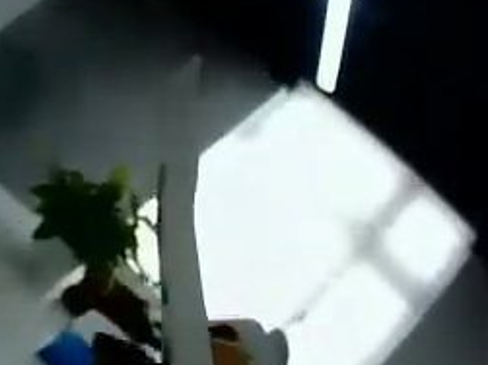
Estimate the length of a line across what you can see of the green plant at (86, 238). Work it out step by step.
Actual size ≈ 27.9 cm
Opposite edges: (84, 176), (88, 277)
Size in pixels = sqrt((88 - 84)^2 + (277 - 176)^2) = 101 px
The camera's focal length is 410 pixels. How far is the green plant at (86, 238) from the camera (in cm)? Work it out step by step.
Depth = focal length * actual size / size in pixels = 410 * 27.9 / 101 = 113.3 cm
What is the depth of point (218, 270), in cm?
246.4
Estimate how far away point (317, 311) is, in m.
2.312
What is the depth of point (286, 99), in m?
2.714
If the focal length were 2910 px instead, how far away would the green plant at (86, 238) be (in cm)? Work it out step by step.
Depth = focal length * actual size / size in pixels = 2910 * 27.9 / 101 = 803.9 cm
